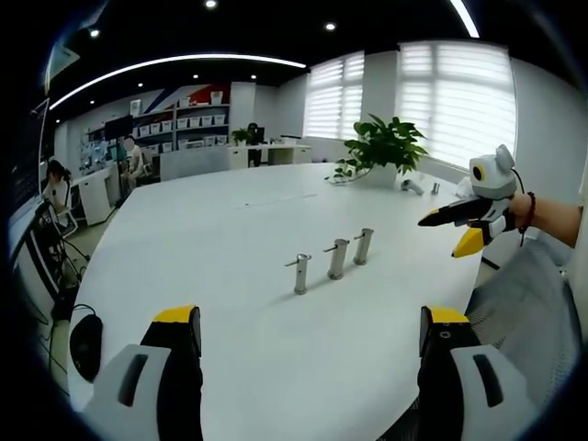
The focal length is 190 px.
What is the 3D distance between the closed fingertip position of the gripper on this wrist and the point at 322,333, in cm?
11.9

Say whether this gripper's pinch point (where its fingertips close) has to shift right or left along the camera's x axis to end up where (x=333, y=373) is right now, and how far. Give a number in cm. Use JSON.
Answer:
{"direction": "right", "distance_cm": 2.4}

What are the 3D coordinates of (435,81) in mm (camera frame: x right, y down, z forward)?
(1650, -1833, 1556)

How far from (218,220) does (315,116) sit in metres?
3.992

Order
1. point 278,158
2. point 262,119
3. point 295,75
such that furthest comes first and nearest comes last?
1. point 262,119
2. point 295,75
3. point 278,158

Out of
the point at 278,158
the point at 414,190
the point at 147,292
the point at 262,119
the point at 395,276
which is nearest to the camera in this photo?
the point at 147,292

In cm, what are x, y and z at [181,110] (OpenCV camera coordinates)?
(-316.5, -285.8, 350.6)

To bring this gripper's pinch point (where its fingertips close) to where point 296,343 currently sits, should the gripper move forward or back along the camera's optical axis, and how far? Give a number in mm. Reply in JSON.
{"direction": "forward", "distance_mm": 78}

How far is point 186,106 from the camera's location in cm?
350.9

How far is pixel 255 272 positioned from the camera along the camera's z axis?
30.3cm

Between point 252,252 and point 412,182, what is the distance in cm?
86.2

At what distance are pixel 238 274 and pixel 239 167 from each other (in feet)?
9.345

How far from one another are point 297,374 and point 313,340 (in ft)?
0.162

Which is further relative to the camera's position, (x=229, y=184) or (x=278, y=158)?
(x=278, y=158)

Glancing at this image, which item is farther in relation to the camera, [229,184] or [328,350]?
[229,184]

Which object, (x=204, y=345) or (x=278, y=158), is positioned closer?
(x=204, y=345)

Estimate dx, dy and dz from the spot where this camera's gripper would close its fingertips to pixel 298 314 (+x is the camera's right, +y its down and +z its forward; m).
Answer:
(-0.015, 0.059, 0.117)

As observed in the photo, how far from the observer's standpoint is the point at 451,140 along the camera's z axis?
5.552 ft

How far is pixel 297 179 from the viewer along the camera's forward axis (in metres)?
0.884

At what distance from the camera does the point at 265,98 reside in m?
4.639

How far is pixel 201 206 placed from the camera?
0.539 m

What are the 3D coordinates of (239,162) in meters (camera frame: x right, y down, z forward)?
(-1.048, -0.959, 2.770)

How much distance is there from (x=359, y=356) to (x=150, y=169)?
460.9 cm

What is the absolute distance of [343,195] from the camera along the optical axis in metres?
0.713

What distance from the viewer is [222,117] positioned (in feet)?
13.620

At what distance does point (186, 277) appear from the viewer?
266 mm

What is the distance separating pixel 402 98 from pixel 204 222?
9.421 ft
